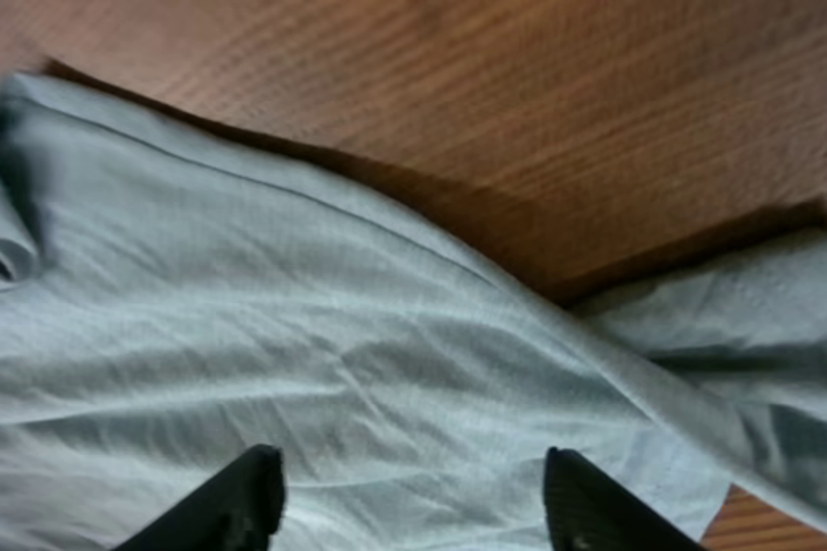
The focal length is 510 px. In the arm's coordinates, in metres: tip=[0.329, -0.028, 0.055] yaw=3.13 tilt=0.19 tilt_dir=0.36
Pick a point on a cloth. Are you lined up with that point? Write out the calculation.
Cloth: at (188, 305)
Going straight down, the gripper lands at: (451, 308)
Offset right in the picture ~ -0.087 m
Offset up in the picture ~ -0.011 m
Picture right, in the arm's axes = (cos(yaw), sin(yaw)) = (cos(3.13), sin(3.13)) = (-1.000, 0.012)
Picture up, in the arm's axes = (-sin(yaw), cos(yaw)) = (-0.012, -1.000)
Move = offset right * picture right + offset up * picture up = -0.087 * (-1.000, 0.012) + (-0.011) * (-0.012, -1.000) = (0.087, 0.010) m
Target = tip + move = (0.329, -0.028) + (0.087, 0.010) = (0.416, -0.018) m
Length of the move = sqrt(0.087**2 + 0.010**2) = 0.088 m
Lined up (within 0.02 m)? 0.088 >= 0.02, so no
